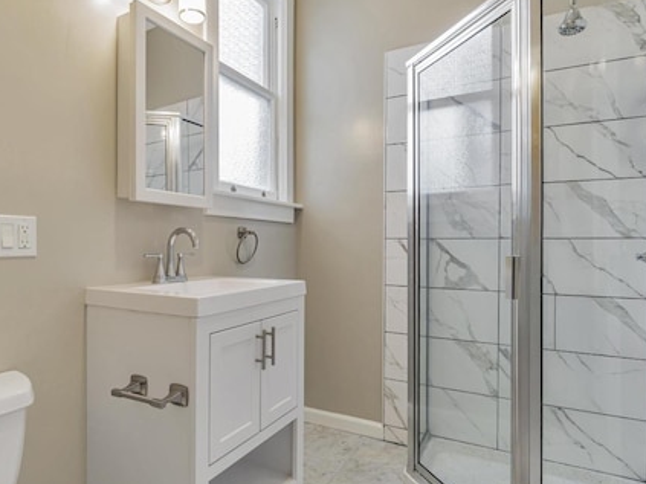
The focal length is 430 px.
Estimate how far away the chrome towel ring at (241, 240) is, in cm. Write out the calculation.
Edge pixels: (246, 227), (243, 265)
True size ≈ 19.4 cm
Size in the image = √((246 - 243)² + (265 - 227)²) = 38 px
Depth = focal length × true size / size in the image = 430 × 19.4 / 38 = 219.5 cm
